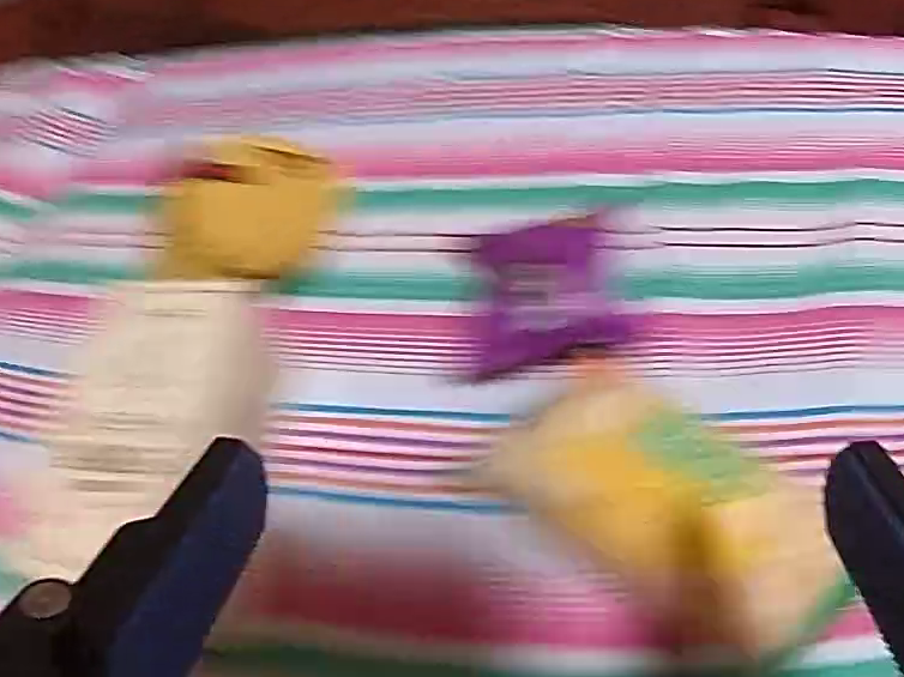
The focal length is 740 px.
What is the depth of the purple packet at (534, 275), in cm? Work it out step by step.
Physical span ≈ 4.5 cm
Opposite edges: (523, 225), (556, 364)
Span in pixels = √((556 − 523)² + (364 − 225)²) = 143 px
Depth = focal length × physical span ÷ span in pixels = 740 × 4.5 ÷ 143 = 23.3 cm
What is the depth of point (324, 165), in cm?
27.3
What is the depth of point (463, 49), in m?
0.37
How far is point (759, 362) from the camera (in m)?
0.23
